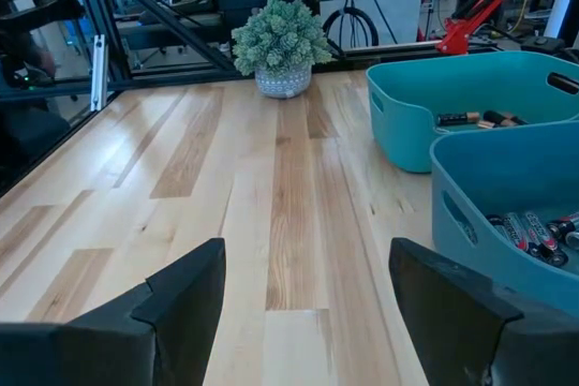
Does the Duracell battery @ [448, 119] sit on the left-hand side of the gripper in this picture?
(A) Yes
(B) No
B
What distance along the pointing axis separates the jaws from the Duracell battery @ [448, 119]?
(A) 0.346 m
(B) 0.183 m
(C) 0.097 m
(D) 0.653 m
A
